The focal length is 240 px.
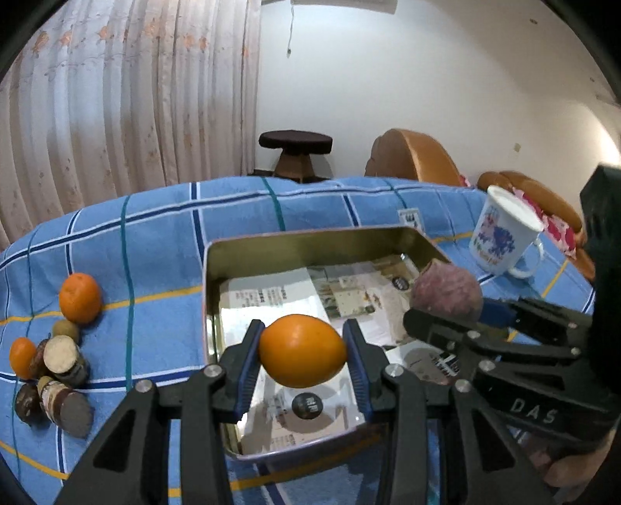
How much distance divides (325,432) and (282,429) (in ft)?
0.084

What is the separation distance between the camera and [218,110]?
144.1 centimetres

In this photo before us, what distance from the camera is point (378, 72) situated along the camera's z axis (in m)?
1.593

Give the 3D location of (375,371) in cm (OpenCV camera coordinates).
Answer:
(2.6, 3.9, 7.7)

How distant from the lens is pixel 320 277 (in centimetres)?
21.6

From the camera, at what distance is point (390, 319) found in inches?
7.40

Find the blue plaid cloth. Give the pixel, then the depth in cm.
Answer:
[155, 241], 18.7 cm

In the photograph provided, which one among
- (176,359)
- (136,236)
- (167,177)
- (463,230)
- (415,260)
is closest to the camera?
(176,359)

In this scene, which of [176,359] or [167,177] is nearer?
[176,359]

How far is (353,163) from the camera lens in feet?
7.387

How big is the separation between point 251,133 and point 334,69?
3.397 feet

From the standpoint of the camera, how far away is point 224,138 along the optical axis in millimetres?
1626

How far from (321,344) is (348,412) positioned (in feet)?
0.229

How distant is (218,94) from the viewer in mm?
1364

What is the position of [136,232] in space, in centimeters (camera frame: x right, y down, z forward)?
(-15.8, -3.1, 18.1)

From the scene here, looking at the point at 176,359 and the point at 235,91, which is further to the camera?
the point at 235,91

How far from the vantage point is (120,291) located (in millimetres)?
173

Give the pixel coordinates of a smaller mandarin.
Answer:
(21,357)

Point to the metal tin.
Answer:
[272, 245]

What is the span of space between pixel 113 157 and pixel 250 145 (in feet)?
5.073
